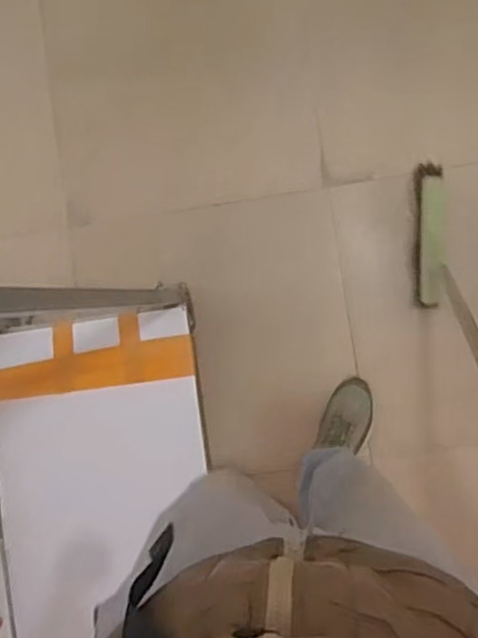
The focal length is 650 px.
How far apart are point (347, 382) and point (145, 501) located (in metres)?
0.48

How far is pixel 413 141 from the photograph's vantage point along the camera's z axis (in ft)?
4.49

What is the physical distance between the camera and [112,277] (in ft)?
5.13

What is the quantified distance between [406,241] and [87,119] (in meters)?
0.81

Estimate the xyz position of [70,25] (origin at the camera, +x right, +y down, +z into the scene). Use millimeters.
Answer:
(-406, -715, 1541)

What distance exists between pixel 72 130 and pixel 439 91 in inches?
33.97

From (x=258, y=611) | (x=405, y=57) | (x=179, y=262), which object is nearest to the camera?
(x=258, y=611)

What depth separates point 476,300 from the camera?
4.649 ft

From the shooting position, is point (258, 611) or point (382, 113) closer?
point (258, 611)

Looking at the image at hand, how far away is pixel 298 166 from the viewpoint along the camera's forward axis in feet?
4.80

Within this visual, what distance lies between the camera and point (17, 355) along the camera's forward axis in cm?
143.2

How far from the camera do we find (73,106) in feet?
5.08

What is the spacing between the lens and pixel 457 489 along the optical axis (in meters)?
1.43

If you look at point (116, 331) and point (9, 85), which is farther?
point (9, 85)

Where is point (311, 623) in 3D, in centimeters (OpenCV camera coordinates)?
(4.6, 18.6, 42.2)

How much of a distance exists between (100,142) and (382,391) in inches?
34.71

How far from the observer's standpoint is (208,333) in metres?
1.58

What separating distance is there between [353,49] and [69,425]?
1.04 m

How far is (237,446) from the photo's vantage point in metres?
1.58

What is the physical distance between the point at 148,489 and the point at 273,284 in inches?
20.40

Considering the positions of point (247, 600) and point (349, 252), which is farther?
point (349, 252)

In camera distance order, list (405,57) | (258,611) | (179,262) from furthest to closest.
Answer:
(179,262), (405,57), (258,611)

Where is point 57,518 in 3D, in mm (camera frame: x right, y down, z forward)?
(-365, 399, 1420)
